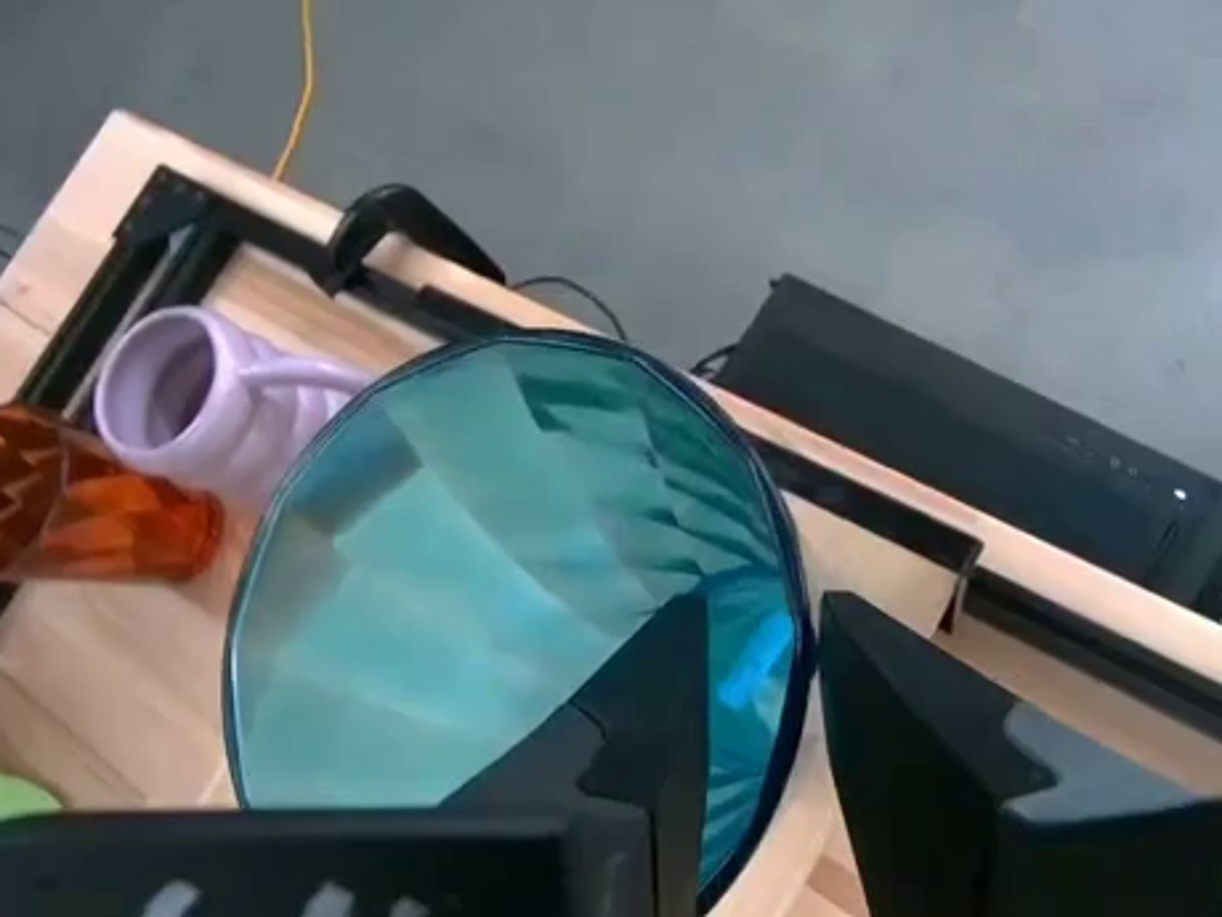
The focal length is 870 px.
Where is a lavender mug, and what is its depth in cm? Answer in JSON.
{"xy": [216, 402], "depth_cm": 40.1}
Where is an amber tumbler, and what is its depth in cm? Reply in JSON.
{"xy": [41, 509], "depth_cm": 44.0}
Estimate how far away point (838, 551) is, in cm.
26.4
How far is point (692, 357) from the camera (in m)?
1.343
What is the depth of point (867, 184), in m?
1.343
